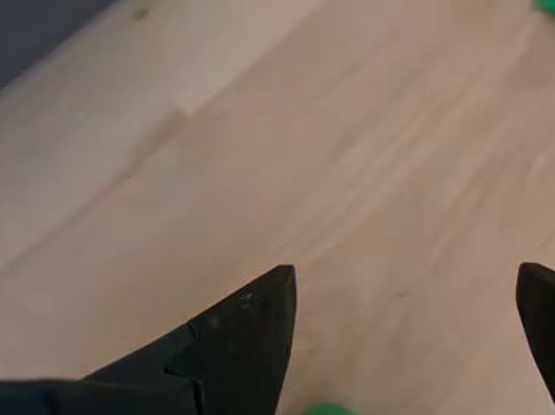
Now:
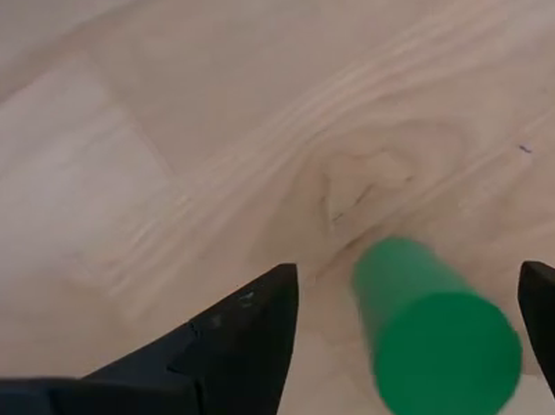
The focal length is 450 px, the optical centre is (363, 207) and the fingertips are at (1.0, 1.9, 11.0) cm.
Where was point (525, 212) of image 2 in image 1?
[413, 347]
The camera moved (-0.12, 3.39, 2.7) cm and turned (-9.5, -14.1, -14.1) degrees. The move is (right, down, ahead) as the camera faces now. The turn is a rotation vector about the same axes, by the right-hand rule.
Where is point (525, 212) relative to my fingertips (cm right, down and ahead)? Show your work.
In image 1: (413, 347)
Lens distortion: small
Without the rotation = (413, 347) rotated by (9.5, 14.1, 14.1) degrees = (497, 295)
Disparity in y = 295 - 212 = 83 px
Pixels from centre = 295 - 207 = 88 px
Depth = (focal length * move down - pixels from centre * move ahead) / disparity = (450 * 3.39 - 88 * 2.7) / 83 = (1525.5 - 237.6) / 83 = 1287.9 / 83 = 15.5 cm
Right of the camera = (x - centre x) * depth / focal length = (525 - 363) * 15.5 / 450 = 5.6 cm
Down from the camera = (y - centre y) * depth / focal length = (212 - 207) * 15.5 / 450 = 0.2 cm
Offset = (right, down, depth) - fingertips = (5.6, 0.2, 15.5) - (1.0, 1.9, 11.0) = (4.6, -1.7, 4.5) cm
Between the fingers? no
